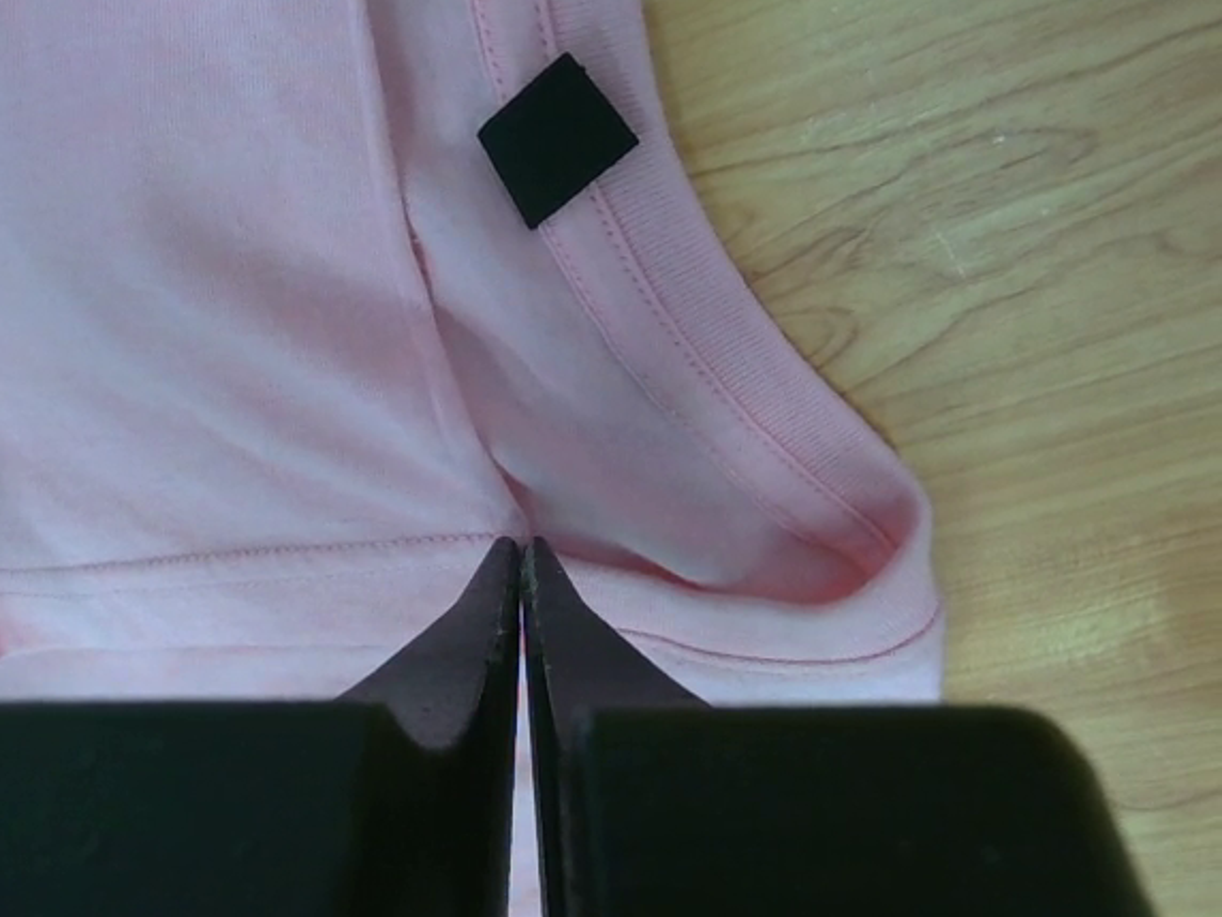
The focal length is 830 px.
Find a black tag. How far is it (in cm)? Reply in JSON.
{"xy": [560, 133], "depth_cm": 11.6}
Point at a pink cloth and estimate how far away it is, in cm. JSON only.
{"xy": [223, 347], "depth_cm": 14.1}
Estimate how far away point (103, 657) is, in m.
0.194
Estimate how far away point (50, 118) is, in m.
0.130
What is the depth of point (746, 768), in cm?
3.2
